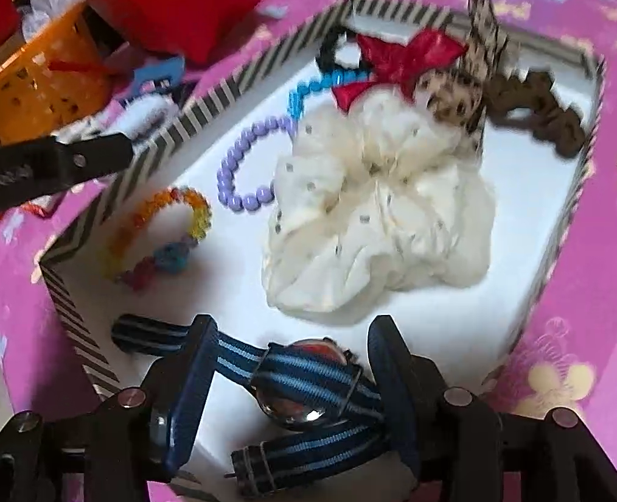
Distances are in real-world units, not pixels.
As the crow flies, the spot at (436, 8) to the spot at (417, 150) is 0.166 meters.
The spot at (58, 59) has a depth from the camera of 0.276 meters.
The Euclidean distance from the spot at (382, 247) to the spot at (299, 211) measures 0.046 meters.
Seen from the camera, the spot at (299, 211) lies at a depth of 0.174 meters.
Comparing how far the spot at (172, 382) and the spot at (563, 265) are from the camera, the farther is the spot at (563, 265).
